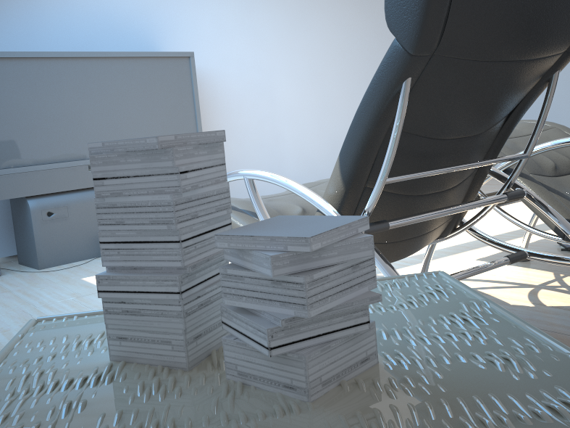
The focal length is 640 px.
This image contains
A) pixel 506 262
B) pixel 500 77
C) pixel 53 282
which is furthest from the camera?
pixel 53 282

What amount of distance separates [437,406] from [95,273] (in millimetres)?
3614

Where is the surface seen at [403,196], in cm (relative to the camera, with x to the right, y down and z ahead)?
(34, -5, 187)

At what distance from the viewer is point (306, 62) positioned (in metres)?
6.23

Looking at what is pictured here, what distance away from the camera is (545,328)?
2.30 meters

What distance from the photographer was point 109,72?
4.60 m

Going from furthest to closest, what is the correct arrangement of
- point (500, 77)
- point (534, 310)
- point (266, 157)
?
point (266, 157), point (534, 310), point (500, 77)

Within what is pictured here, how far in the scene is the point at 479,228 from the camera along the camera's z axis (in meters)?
4.26

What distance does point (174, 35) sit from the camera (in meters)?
5.38

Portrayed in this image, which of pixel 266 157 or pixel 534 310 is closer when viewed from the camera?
pixel 534 310

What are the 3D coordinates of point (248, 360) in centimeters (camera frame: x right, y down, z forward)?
(-4, 17, 74)

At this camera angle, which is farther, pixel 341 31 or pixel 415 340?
pixel 341 31

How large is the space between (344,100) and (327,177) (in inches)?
32.1

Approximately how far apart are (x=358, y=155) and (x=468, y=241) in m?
2.42

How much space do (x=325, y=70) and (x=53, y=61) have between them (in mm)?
2873

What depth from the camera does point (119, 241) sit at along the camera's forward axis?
2.74ft

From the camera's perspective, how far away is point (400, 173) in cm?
180

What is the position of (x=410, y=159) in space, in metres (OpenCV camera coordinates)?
(0.35, -0.15, 1.78)

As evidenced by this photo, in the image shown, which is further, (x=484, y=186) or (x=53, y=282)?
(x=484, y=186)

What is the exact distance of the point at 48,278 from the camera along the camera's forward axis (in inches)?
156

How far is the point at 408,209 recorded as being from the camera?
1.92m

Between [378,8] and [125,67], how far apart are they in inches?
126

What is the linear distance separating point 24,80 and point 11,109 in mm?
214
